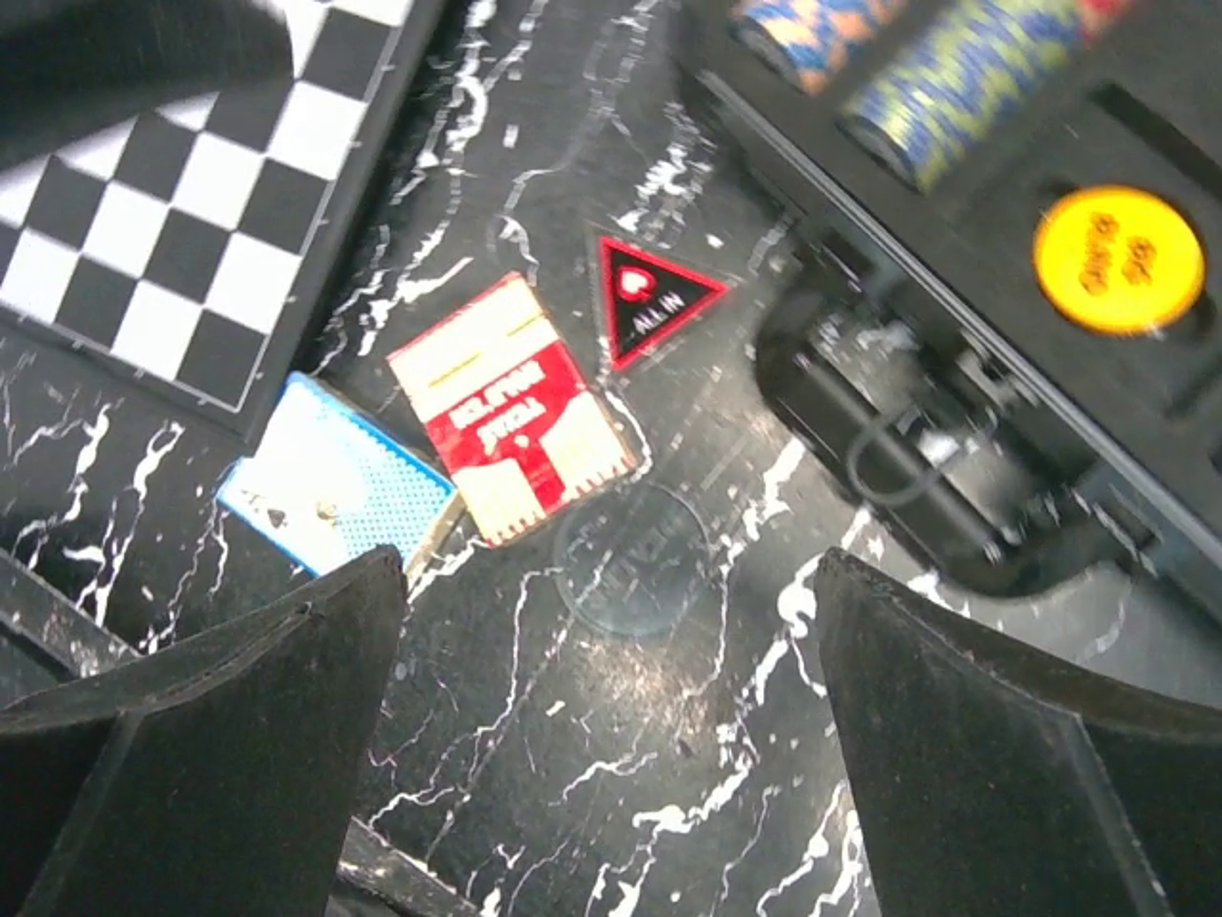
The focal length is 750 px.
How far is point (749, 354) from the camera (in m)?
0.30
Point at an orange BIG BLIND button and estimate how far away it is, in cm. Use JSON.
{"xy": [1117, 253], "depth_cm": 24.1}
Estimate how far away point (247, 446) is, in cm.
31.8
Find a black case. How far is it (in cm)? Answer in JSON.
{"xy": [1114, 415], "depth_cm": 22.6}
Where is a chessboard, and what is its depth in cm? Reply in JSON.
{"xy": [172, 247], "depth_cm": 33.0}
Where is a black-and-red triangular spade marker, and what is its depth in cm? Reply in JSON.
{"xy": [655, 295], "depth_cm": 30.3}
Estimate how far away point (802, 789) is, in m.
0.29
